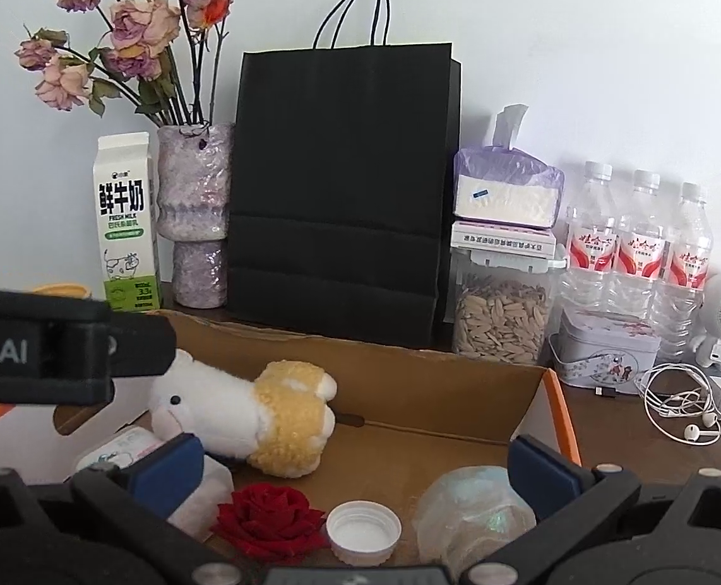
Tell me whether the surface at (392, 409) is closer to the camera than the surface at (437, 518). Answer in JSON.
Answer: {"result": false}
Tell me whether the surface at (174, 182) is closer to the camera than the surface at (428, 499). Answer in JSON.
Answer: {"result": false}
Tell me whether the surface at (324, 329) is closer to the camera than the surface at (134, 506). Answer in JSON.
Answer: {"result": false}
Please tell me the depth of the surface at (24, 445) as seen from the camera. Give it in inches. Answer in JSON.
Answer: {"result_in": 9.1}
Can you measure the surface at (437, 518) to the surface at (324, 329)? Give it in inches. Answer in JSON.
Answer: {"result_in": 13.7}
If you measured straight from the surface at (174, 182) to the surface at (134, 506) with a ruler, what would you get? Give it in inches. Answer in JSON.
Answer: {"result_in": 21.2}
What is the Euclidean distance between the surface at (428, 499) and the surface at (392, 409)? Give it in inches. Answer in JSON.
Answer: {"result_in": 5.2}
